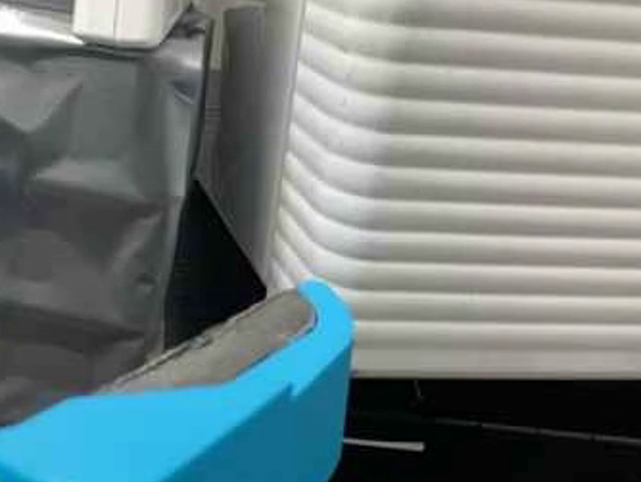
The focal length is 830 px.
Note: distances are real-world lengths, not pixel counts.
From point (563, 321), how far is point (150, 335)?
0.102 meters

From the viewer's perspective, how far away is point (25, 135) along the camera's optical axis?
193mm

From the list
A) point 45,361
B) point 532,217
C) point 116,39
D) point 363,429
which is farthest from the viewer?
point 363,429

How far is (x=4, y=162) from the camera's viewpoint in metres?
0.196

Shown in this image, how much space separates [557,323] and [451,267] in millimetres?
32

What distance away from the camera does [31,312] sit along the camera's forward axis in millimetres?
213

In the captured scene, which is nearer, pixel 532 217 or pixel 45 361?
pixel 532 217

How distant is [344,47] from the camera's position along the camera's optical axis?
0.181 m

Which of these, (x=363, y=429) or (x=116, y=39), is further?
(x=363, y=429)

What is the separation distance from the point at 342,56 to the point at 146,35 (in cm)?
4.3

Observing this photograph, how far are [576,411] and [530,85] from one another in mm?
140

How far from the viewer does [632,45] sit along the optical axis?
0.614 feet

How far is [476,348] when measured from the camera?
0.689 ft

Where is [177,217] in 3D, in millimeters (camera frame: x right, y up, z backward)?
(-36, 6, -206)

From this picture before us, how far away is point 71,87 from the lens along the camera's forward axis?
7.46 inches

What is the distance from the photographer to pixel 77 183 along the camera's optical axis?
0.199 metres

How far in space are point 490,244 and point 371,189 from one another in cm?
3.2

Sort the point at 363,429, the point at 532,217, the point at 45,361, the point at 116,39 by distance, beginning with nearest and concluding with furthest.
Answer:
the point at 116,39
the point at 532,217
the point at 45,361
the point at 363,429

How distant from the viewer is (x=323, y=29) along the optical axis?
19.2 centimetres

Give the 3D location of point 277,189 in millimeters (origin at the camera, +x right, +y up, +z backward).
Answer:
(-11, 14, -221)

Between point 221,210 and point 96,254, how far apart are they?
0.082 metres

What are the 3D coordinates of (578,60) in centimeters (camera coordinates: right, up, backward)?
(5.4, 3.9, -18.6)
